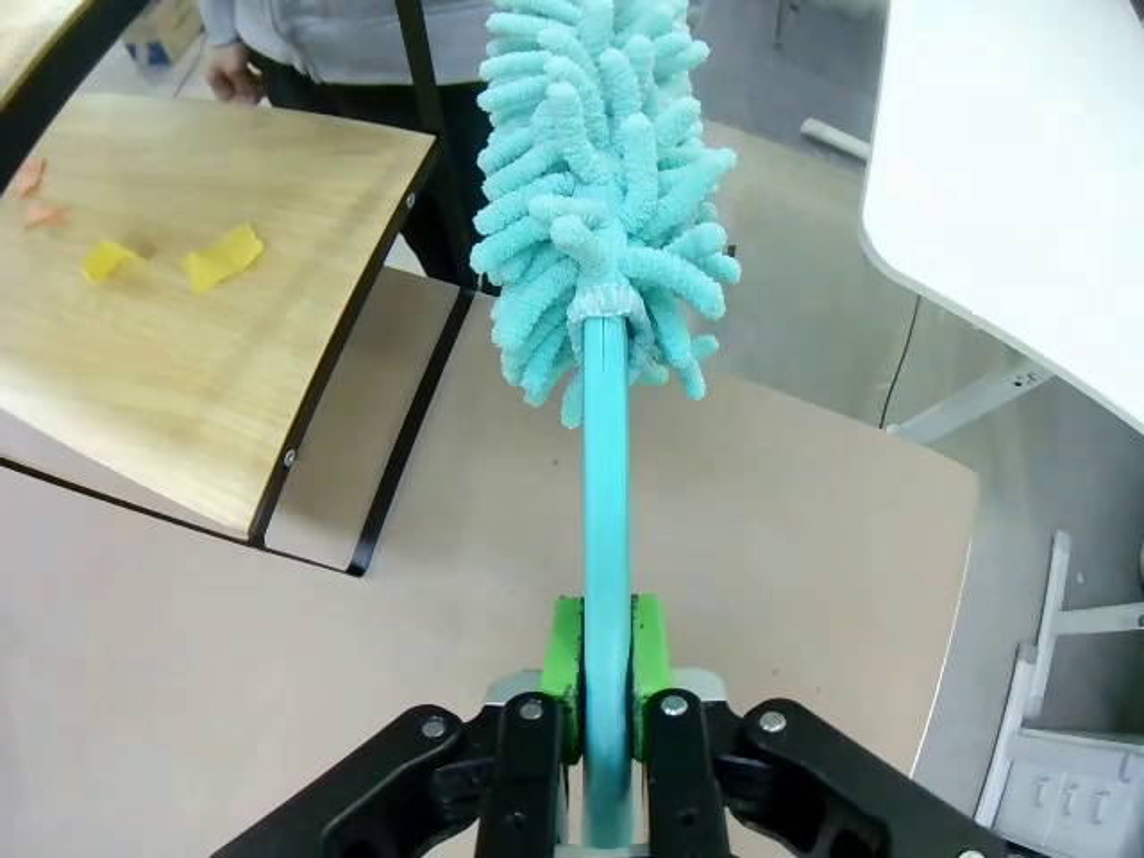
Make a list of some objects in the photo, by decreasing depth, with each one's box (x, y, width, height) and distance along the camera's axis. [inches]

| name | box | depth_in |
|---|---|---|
| cardboard box | [122, 0, 82, 68] | 58.0 |
| white table | [863, 0, 281, 443] | 20.2 |
| yellow paper scrap | [182, 223, 83, 70] | 10.2 |
| yellow paper scrap | [82, 241, 59, 43] | 10.0 |
| wooden shelf | [0, 97, 433, 434] | 9.6 |

